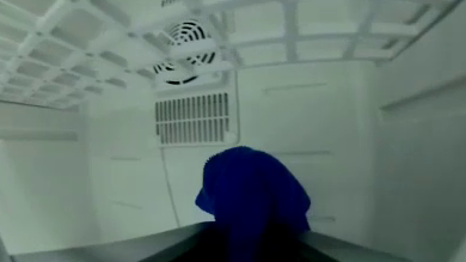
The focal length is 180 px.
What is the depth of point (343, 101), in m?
0.145
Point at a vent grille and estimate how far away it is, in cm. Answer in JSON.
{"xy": [197, 119], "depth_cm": 18.0}
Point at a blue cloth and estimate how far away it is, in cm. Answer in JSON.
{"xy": [250, 194], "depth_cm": 8.9}
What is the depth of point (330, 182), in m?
0.148
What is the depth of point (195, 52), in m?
0.092
